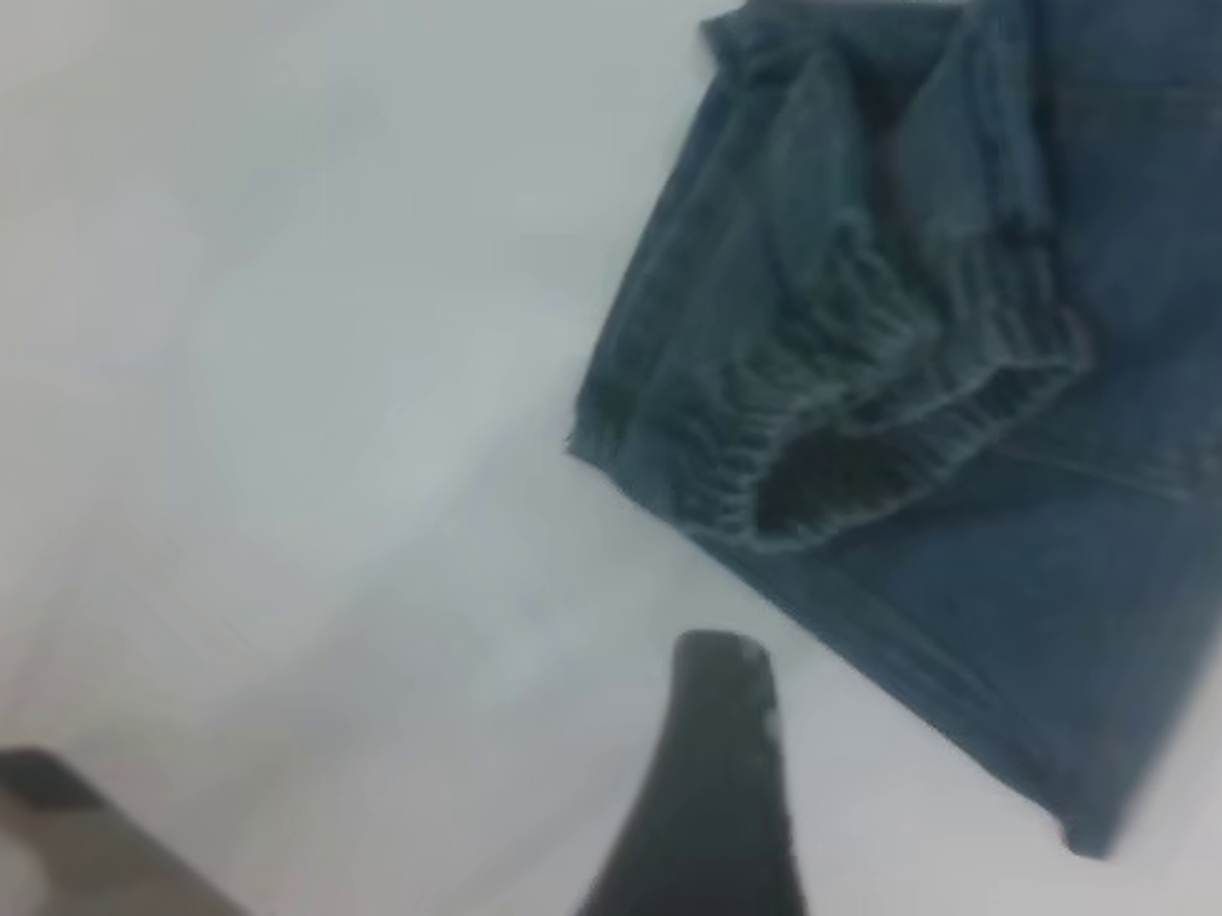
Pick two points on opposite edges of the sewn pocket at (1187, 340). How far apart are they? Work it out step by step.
True span ~ 11.8 cm
Edges: (1167, 493), (1221, 95)
Span in the image = sqrt((1221 - 1167)**2 + (493 - 95)**2) = 402 px
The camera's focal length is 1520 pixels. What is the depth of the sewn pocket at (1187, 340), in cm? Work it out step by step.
Distance = focal length * true span / span in the image = 1520 * 11.8 / 402 = 44.6 cm
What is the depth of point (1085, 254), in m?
0.467
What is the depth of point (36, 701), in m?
0.703
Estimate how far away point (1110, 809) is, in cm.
45.4
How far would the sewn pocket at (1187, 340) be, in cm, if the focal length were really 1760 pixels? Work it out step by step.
Distance = focal length * true span / span in the image = 1760 * 11.8 / 402 = 51.7 cm
